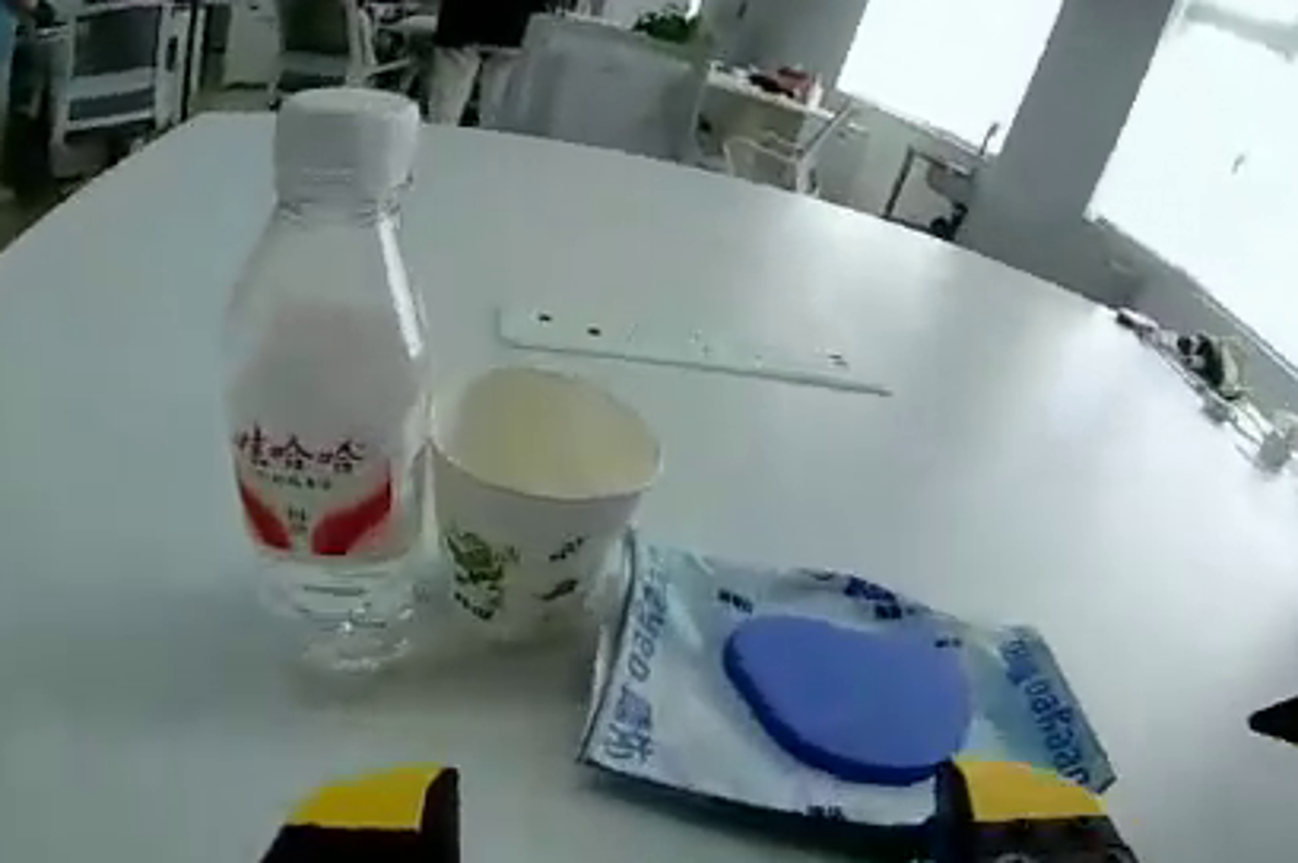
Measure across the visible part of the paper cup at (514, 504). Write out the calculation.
True size ≈ 9.0 cm
Edge pixels: (456, 610), (581, 382)
Size in the image = √((581 - 456)² + (610 - 382)²) = 260 px
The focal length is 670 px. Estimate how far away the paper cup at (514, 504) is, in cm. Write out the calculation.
Depth = focal length · true size / size in the image = 670 · 9.0 / 260 = 23.2 cm
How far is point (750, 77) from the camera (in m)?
3.24
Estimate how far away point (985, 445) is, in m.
0.49
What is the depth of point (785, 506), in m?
0.35
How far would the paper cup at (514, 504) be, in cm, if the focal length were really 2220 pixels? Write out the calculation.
Depth = focal length · true size / size in the image = 2220 · 9.0 / 260 = 76.8 cm
